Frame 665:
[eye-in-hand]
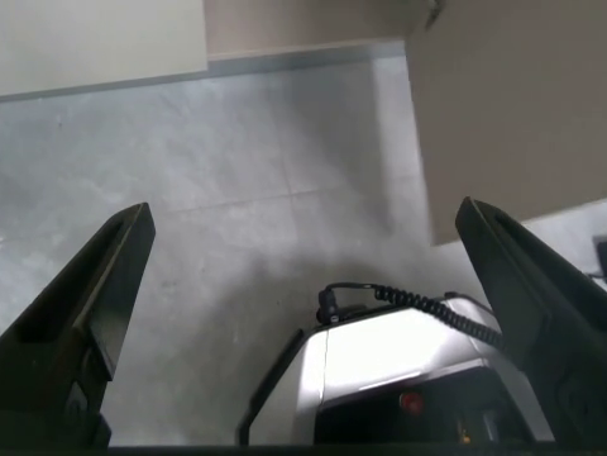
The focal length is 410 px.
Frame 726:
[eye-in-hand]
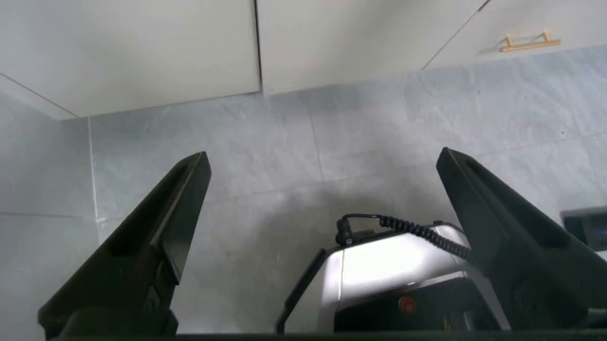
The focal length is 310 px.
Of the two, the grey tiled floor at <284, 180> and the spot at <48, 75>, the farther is the grey tiled floor at <284, 180>.
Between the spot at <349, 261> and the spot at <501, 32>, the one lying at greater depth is the spot at <501, 32>.
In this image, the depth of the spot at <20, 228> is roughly 503 mm.
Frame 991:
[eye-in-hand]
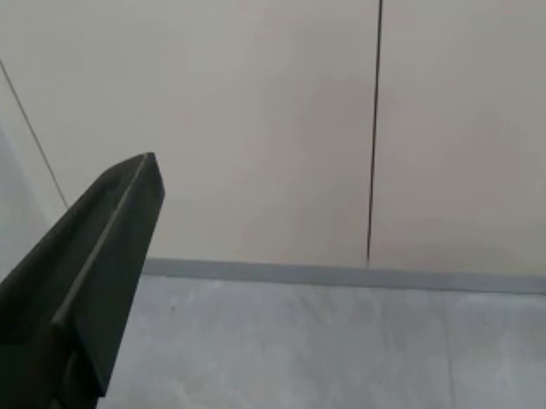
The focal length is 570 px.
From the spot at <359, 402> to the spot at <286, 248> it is 229 mm.
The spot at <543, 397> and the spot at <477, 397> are 89 mm apart.
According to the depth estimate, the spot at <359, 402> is 753 mm from the camera.
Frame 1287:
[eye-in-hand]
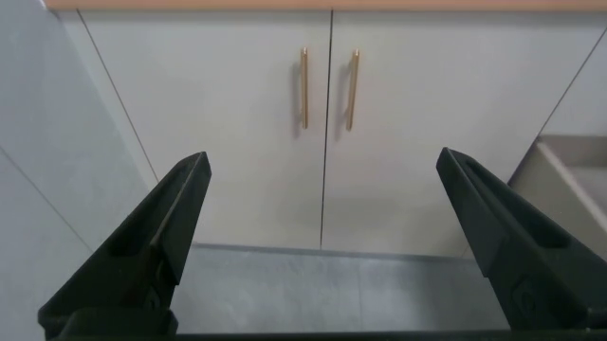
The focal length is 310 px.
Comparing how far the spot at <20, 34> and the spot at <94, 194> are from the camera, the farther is the spot at <94, 194>.
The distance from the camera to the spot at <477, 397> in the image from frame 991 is 742 mm.
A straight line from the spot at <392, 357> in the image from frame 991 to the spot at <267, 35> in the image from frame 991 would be 489 mm long.
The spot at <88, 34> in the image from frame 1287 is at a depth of 493 mm.
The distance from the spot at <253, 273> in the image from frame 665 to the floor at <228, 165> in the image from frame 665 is 218 mm.
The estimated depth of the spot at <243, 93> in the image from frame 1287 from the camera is 549 mm.
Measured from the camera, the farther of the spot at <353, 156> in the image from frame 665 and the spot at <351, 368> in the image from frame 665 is the spot at <353, 156> in the image from frame 665.
